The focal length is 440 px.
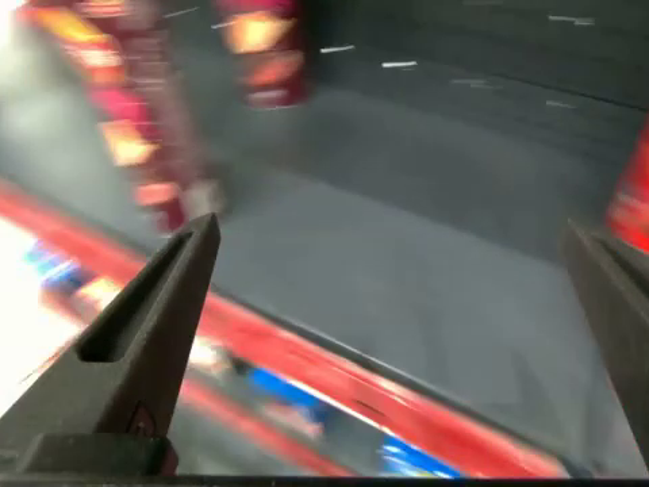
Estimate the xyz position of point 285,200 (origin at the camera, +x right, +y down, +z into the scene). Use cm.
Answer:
(-3.3, -3.8, 39.7)

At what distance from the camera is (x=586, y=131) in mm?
415

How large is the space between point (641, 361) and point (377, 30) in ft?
1.679

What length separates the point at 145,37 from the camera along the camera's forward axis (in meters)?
0.285

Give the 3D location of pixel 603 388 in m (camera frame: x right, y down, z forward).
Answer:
(0.181, 0.095, 0.272)

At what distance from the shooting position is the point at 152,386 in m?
0.084

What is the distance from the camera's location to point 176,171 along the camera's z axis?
36.1cm

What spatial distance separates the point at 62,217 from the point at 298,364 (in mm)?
249

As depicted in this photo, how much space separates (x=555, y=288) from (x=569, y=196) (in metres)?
0.100

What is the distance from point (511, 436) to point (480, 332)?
0.070 metres

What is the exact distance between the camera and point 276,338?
32.4 cm

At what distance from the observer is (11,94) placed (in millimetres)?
530

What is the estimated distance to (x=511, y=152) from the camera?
407 mm

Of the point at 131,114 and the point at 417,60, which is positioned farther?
the point at 417,60

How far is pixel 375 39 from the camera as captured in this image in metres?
0.522

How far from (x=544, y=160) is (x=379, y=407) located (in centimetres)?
27.2

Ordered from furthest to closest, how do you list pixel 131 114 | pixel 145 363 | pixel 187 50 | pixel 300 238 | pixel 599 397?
pixel 187 50 > pixel 300 238 > pixel 131 114 > pixel 599 397 > pixel 145 363

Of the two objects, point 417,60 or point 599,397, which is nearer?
point 599,397

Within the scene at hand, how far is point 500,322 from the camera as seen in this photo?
306 mm

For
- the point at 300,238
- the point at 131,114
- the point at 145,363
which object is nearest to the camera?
the point at 145,363

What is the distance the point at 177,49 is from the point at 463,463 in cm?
55.7

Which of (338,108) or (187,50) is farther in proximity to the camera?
(187,50)

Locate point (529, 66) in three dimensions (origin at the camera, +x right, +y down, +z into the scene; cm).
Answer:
(22.4, -19.3, 46.3)
